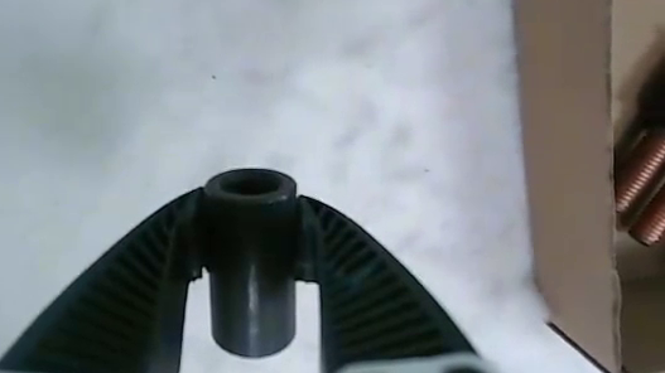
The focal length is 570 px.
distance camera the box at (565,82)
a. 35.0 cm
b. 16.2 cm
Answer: b. 16.2 cm
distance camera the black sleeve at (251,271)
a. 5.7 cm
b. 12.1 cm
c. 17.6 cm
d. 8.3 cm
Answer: b. 12.1 cm
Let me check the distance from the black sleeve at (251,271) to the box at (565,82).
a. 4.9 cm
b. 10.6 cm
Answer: b. 10.6 cm
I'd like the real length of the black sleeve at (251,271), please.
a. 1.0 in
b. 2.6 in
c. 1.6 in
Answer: c. 1.6 in
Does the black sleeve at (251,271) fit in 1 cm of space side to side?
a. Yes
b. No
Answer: b. No
